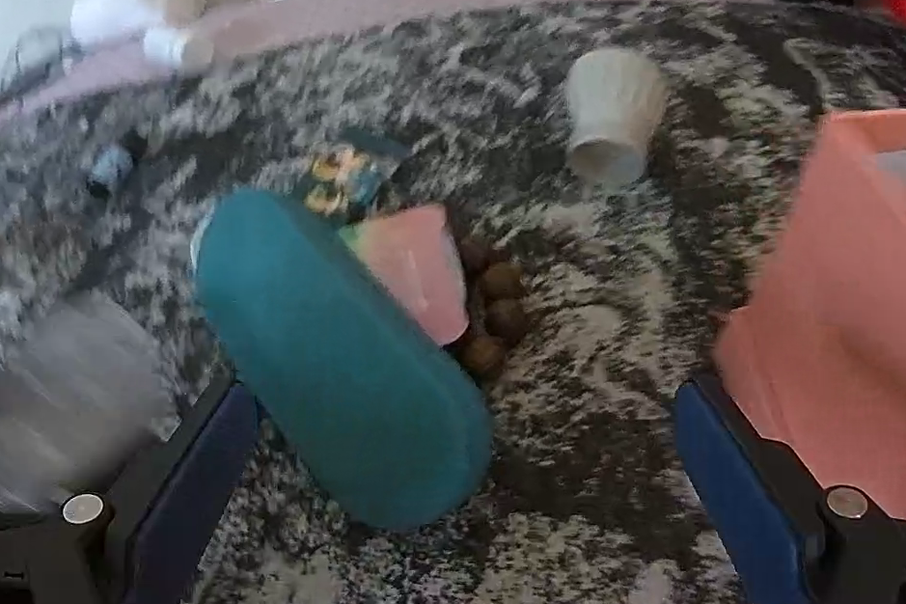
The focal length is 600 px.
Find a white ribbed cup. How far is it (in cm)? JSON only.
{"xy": [612, 114], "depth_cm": 30.4}
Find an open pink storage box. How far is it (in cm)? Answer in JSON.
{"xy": [863, 341], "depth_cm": 13.3}
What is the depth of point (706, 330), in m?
0.25
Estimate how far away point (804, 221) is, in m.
0.16
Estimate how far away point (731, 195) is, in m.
0.31
